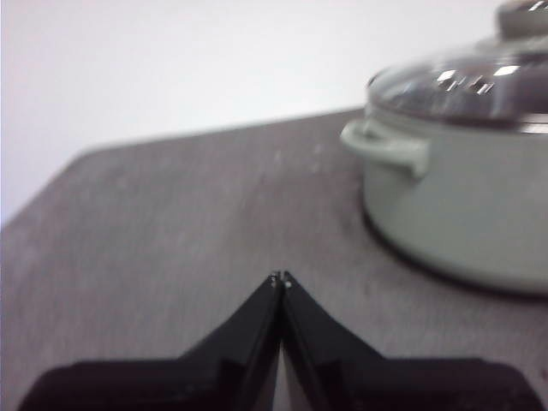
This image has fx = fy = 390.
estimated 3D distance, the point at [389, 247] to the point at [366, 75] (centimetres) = 52.0
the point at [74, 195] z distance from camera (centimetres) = 56.4
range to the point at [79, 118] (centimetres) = 74.8
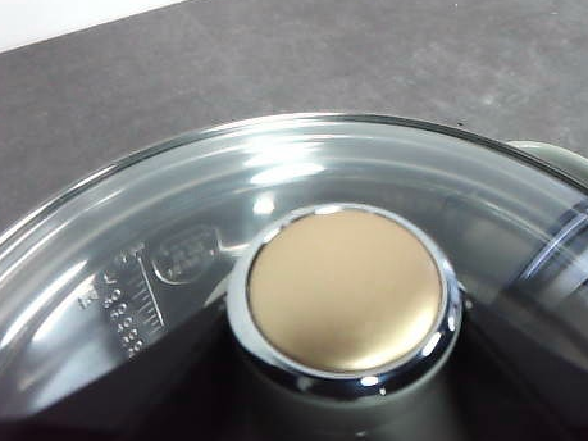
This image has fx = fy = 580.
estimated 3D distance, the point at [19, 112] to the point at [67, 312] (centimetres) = 35.3
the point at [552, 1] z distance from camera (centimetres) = 55.7
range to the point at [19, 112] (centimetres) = 47.4
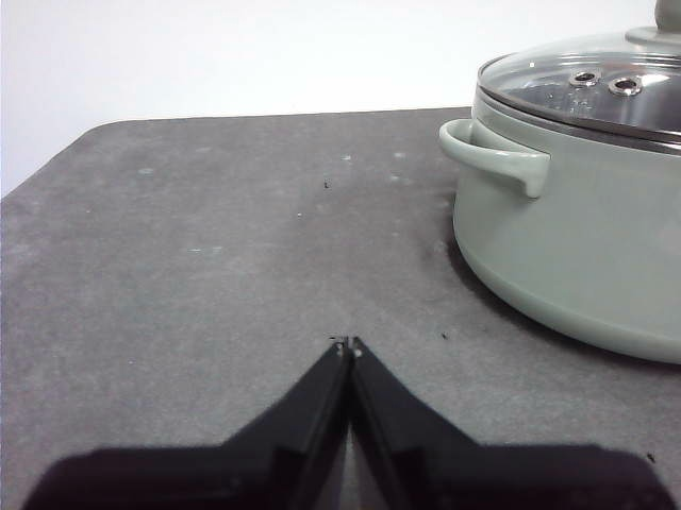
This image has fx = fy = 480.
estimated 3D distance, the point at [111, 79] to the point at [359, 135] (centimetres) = 37.9
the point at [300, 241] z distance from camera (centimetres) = 42.0
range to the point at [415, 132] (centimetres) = 65.9
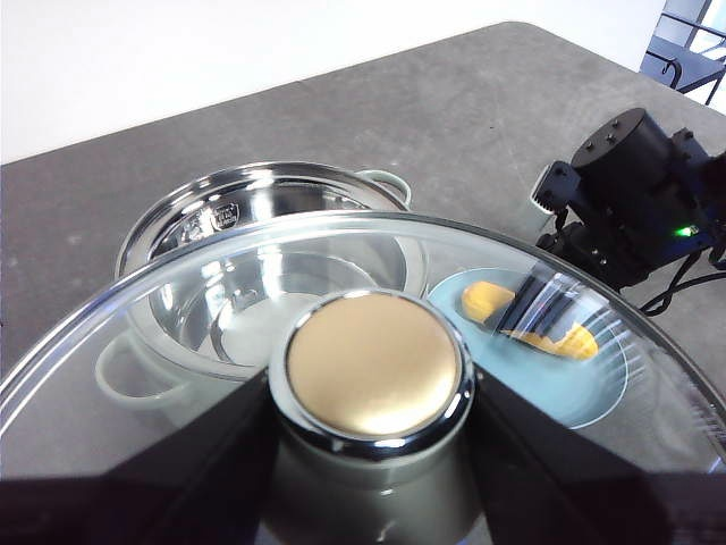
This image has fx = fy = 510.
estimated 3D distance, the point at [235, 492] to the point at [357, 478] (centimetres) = 2.3
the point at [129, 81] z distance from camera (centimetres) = 73.5
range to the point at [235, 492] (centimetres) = 9.4
